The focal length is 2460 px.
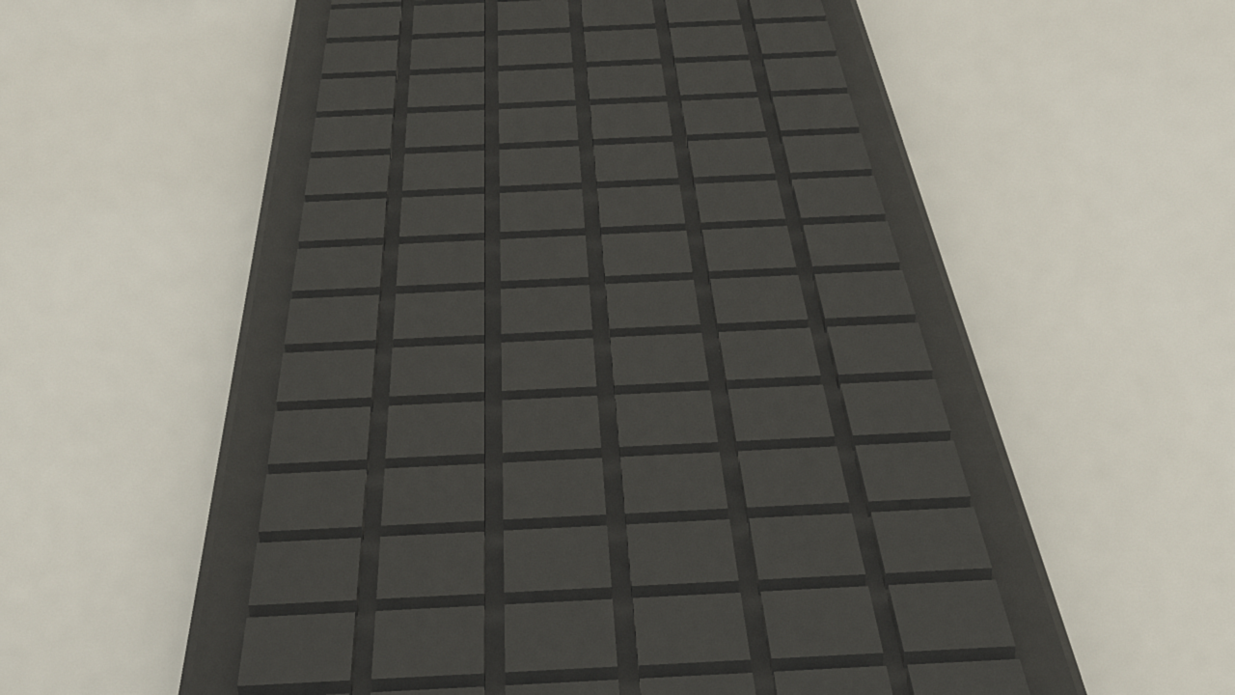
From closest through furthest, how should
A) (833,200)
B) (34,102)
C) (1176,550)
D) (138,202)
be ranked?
(1176,550)
(833,200)
(138,202)
(34,102)

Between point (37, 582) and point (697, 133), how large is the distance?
16.8 cm

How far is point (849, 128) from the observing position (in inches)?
19.60

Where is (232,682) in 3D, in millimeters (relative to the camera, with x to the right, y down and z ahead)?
(-56, 48, 354)

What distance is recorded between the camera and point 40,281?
48.7cm

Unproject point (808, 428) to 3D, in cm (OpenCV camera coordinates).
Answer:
(3.1, 1.3, 40.2)

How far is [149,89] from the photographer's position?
1.850ft

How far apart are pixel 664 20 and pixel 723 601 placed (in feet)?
0.729

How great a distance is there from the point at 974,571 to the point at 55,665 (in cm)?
14.2

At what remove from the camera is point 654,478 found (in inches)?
15.37

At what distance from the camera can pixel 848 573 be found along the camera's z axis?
1.204 ft

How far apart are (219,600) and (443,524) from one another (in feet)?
0.120

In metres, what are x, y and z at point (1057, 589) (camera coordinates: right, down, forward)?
(0.070, 0.038, 0.391)

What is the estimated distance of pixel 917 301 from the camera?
442 millimetres

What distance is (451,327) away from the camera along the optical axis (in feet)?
1.421

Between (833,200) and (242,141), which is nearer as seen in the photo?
(833,200)

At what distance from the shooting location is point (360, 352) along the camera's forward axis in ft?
1.399

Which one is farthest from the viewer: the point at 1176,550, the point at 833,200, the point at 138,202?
the point at 138,202

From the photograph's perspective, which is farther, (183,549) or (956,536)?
(183,549)

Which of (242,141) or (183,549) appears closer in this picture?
(183,549)

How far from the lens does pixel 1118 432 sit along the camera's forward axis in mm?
429

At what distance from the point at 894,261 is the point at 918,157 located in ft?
0.258

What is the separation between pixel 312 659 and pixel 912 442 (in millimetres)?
108
